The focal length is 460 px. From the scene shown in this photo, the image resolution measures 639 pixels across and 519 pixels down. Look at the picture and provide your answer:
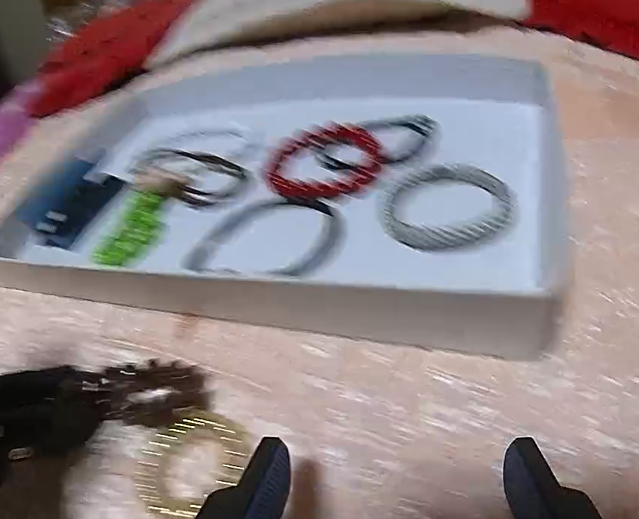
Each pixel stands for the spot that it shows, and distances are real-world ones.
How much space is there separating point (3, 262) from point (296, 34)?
40.2 cm

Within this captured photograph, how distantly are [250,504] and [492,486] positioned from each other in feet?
0.232

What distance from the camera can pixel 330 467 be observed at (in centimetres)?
12.9

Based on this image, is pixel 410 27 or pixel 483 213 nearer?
pixel 483 213

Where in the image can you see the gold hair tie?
[192,467]

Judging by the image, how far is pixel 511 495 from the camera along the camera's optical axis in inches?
3.72

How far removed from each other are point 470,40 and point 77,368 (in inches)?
15.80

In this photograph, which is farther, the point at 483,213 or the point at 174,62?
the point at 174,62

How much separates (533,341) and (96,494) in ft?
0.535

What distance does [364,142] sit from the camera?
9.66 inches

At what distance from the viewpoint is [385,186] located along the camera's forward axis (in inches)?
8.85

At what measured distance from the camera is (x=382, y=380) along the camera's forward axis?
14.7cm

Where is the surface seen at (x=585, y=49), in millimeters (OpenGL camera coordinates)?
(234, 208, -343)

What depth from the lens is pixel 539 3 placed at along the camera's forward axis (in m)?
0.417

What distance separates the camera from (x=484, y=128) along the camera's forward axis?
0.827 ft

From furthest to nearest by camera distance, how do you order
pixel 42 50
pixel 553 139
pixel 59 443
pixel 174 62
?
pixel 42 50 > pixel 174 62 > pixel 553 139 > pixel 59 443

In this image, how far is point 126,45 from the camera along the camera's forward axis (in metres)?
0.518

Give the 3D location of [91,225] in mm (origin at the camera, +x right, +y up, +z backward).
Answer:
(-149, 27, -275)
